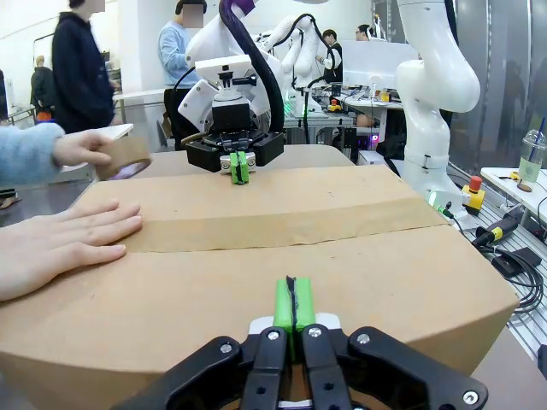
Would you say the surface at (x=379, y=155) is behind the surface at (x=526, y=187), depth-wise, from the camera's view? Yes.
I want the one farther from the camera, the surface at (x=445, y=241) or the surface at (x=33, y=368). The surface at (x=445, y=241).
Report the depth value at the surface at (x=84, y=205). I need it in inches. 10.9 inches.
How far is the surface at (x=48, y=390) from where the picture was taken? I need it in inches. 5.2 inches.
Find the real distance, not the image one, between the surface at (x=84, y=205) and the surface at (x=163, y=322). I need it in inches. 7.6 inches.
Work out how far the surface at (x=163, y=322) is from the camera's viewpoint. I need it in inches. 6.1 inches.
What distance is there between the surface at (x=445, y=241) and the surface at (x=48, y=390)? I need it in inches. 11.9 inches.
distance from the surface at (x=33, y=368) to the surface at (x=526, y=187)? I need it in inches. 45.4 inches.
